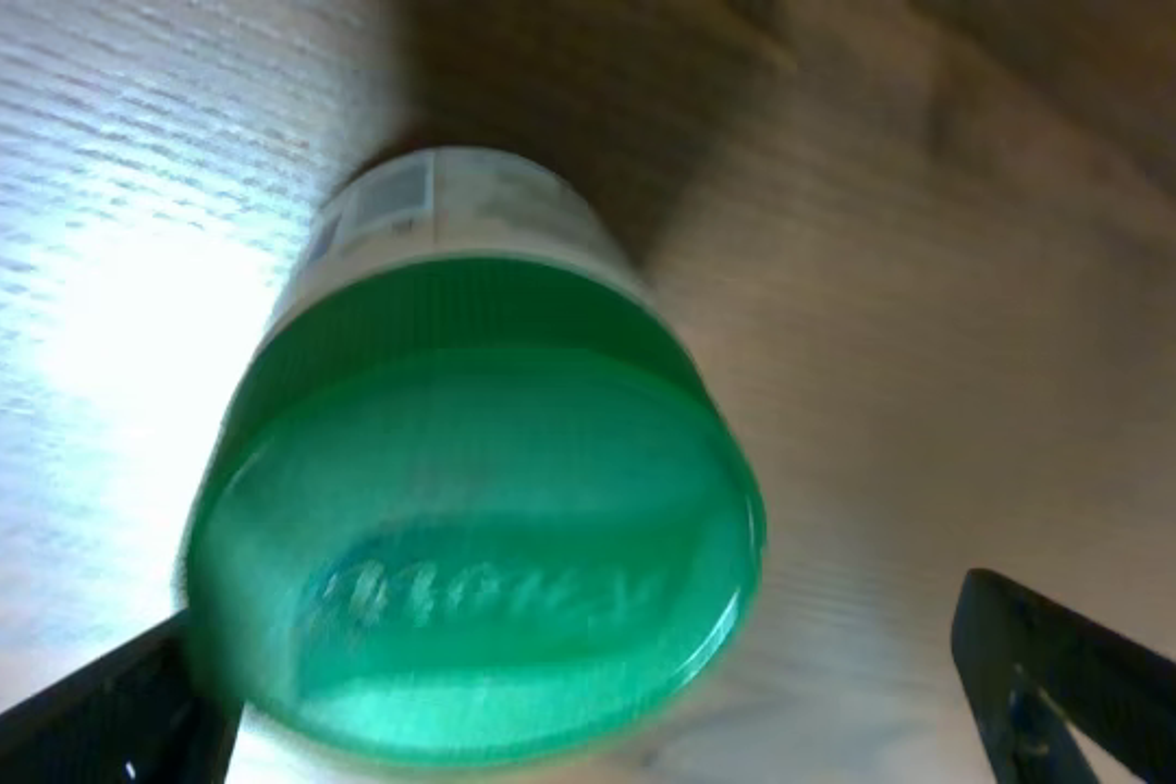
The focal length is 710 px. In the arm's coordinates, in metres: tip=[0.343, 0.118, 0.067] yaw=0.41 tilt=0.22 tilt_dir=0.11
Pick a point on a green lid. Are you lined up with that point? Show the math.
Green lid: at (473, 547)
Where the gripper would land: (579, 648)
Offset right in the image ≈ -0.013 m
Offset up in the image ≈ 0.025 m
Image right, in the arm's axes = (cos(yaw), sin(yaw)) = (cos(0.41), sin(0.41)) = (0.917, 0.399)
Image up, in the arm's axes = (-sin(yaw), cos(yaw)) = (-0.399, 0.917)
Move = offset right * image right + offset up * image up = -0.013 * (0.917, 0.399) + 0.025 * (-0.399, 0.917) = (-0.022, 0.018) m
New position = tip + move = (0.343, 0.118) + (-0.022, 0.018) = (0.321, 0.136) m
Distance to move = sqrt((-0.022)^2 + 0.018^2) = 0.028 m
Lined up (within 0.02 m)? 0.028 >= 0.02, so no
